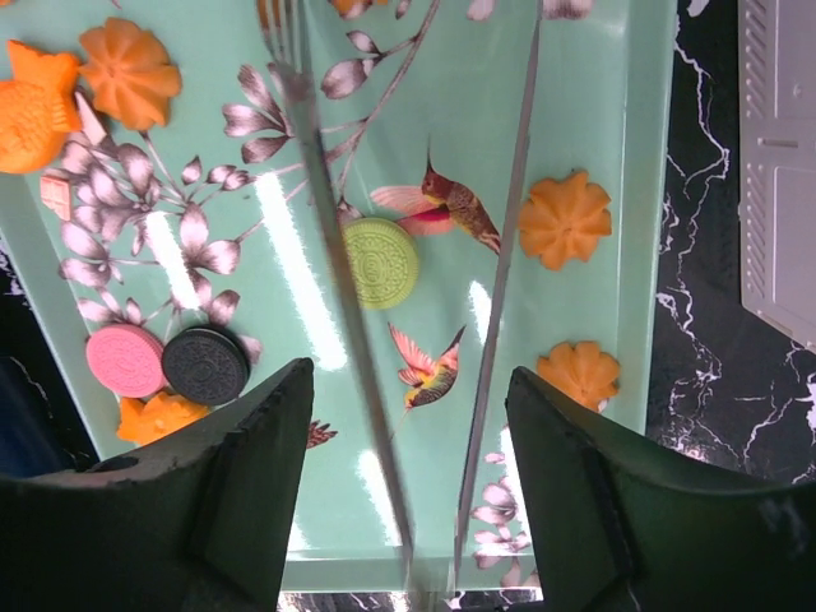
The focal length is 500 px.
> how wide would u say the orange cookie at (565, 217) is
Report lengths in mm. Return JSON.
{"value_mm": 40}
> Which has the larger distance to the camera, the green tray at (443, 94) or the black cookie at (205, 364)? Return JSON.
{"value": "black cookie"}
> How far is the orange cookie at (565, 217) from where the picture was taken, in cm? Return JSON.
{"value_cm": 21.8}
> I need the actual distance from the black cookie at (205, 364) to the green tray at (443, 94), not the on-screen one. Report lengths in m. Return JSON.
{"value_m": 0.177}
